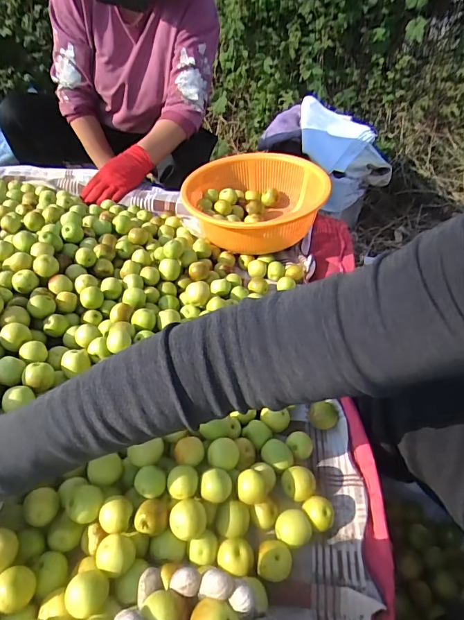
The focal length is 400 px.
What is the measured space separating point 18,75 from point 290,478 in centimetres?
237.8

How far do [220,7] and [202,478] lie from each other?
2.069 meters

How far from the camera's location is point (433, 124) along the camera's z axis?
189.6 centimetres

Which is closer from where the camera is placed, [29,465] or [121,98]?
[29,465]

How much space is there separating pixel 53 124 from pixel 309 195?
0.819m

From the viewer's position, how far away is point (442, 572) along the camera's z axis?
517 millimetres

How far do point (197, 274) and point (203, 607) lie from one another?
0.473 m

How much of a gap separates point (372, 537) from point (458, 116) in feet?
6.767

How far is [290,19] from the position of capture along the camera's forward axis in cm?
168.5

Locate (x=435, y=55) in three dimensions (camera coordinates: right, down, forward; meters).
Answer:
(0.918, -1.146, 1.807)

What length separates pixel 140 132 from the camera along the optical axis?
1.118m

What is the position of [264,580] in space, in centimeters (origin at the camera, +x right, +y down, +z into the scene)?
(2.9, 24.4, 36.3)

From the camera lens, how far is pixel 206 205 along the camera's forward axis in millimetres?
754

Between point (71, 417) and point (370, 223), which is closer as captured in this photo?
point (71, 417)

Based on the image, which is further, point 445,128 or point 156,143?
point 445,128

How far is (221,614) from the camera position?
26.0 centimetres

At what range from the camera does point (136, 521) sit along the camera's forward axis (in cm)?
36.5

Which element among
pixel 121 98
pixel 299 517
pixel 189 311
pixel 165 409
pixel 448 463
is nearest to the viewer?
pixel 165 409

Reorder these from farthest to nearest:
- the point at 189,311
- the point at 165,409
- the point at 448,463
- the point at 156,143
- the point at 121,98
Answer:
the point at 121,98
the point at 156,143
the point at 189,311
the point at 448,463
the point at 165,409

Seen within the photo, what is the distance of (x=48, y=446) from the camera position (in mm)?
296

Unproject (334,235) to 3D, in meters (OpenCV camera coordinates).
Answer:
(0.203, -0.147, 0.793)

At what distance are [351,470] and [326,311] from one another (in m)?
0.280

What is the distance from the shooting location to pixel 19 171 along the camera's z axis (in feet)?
2.964
